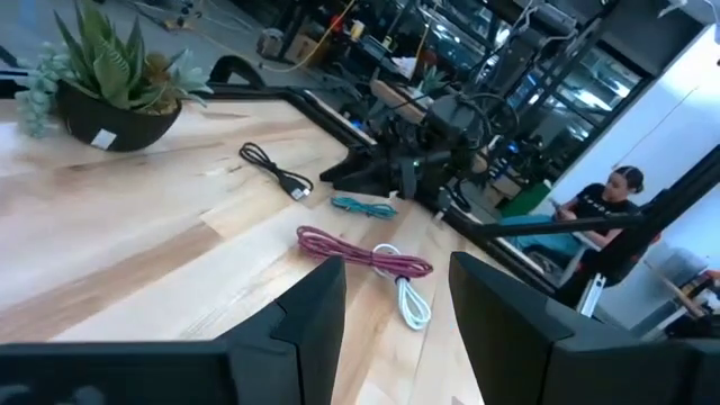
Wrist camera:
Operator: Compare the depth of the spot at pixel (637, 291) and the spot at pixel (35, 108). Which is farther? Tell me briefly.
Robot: The spot at pixel (637, 291).
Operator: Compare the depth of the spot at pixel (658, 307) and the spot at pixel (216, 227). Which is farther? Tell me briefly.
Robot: The spot at pixel (658, 307).
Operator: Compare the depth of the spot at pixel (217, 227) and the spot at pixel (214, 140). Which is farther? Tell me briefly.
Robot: The spot at pixel (214, 140).
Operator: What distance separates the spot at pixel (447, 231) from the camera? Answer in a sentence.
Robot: It's about 0.720 m away.
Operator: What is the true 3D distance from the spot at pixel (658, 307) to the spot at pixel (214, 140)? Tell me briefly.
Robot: Around 4.335 m, point to point.
